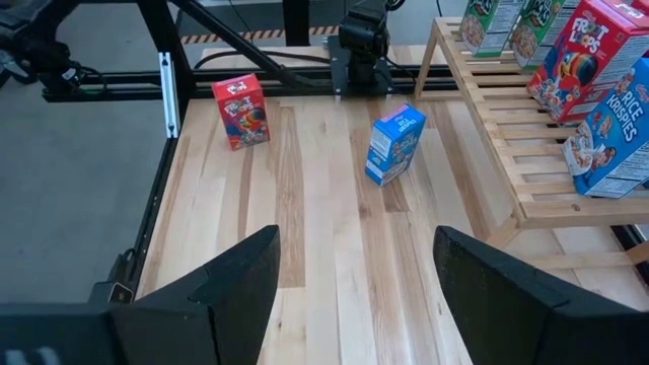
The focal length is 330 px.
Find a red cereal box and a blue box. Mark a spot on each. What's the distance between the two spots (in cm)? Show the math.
Red cereal box: pixel (237, 91), depth ≈ 52.3 cm
Blue box: pixel (398, 130), depth ≈ 47.7 cm
Difference in the image plane ≈ 25.5 cm
Depth difference = 52.3 - 47.7 = 4.6 cm
Total distance = √(difference in the image plane² + depth difference²) = √(25.5² + 4.6²) = 25.9 cm
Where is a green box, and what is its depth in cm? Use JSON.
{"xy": [546, 15], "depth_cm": 43.1}
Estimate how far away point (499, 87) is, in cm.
46.6
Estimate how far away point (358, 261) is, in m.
0.490
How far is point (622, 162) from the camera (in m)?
0.305
